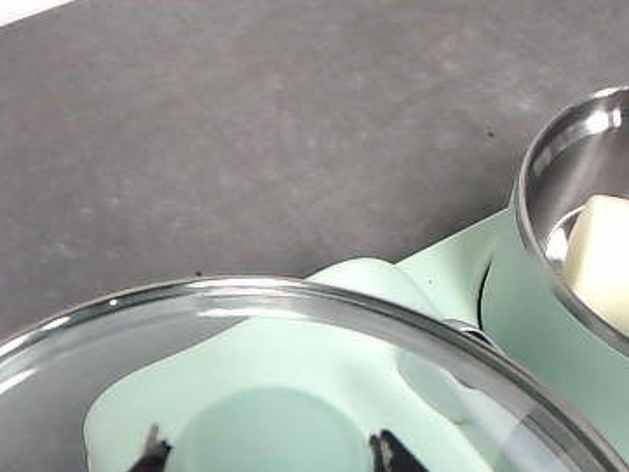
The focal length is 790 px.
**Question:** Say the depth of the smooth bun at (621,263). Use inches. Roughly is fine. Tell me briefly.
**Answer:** The z-distance from the camera to the smooth bun at (621,263) is 13 inches.

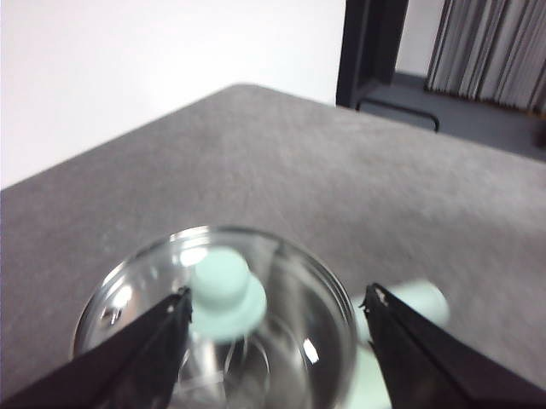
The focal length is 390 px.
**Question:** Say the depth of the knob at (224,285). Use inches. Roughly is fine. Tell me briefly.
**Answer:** The z-distance from the camera to the knob at (224,285) is 8 inches.

